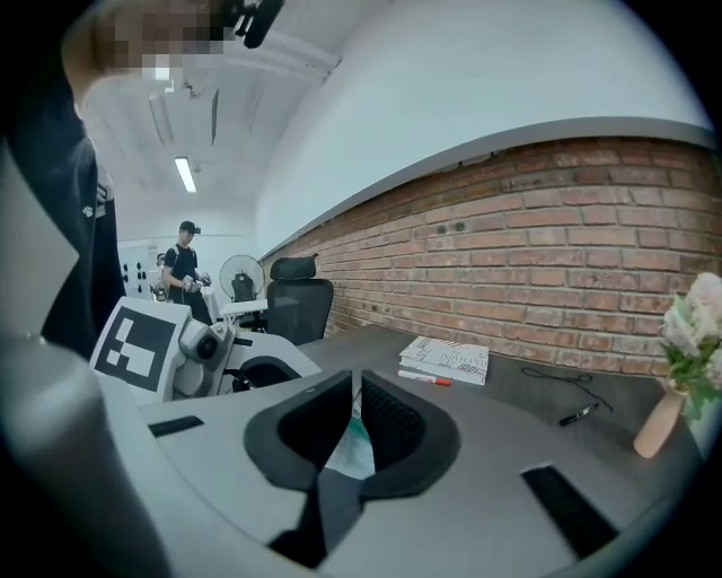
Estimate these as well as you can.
depth of point [329, 212]
(in centimeters) Return JSON.
=> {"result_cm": 101.0}
I want the depth gap: how far behind point [474, 336] is point [417, 194]? (in centimeters) Return JSON.
=> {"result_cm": 11.6}
Nearer to camera: point [451, 158], or point [433, 247]? Return JSON.
=> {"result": "point [451, 158]"}
Compute the depth of point [436, 228] in camera coordinates. (in centimeters) Return JSON.
=> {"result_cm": 61.6}
How far does point [490, 277] lie from the point of view of this shot? (in centimeters) Return JSON.
=> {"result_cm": 48.4}
distance from point [329, 212] to point [490, 277]? (in centimeters) Return JSON.
=> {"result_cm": 92.6}
